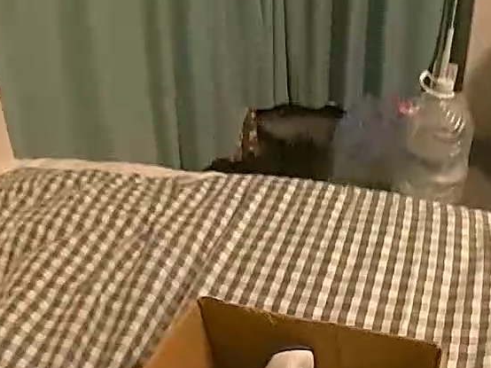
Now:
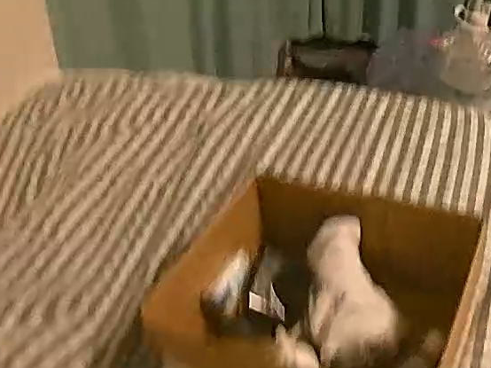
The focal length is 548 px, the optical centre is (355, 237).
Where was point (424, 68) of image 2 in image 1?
[392, 135]
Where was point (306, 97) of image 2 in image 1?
[259, 194]
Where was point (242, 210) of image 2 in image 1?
[186, 338]
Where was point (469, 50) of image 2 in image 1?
[435, 118]
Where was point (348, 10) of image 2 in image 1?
[313, 76]
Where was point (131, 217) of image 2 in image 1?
[78, 336]
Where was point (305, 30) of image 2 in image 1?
[270, 99]
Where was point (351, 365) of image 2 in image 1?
out of view
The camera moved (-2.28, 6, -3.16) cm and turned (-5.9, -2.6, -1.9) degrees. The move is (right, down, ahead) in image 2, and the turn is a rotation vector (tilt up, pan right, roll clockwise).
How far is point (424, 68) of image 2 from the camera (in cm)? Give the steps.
Match in image 1: (392, 135)
Lens distortion: too large to triangulate
Estimated depth ≈ 188.7 cm
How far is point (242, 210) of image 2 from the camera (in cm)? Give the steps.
Match in image 1: (186, 338)
Lens distortion: too large to triangulate
Estimated depth ≈ 48.4 cm
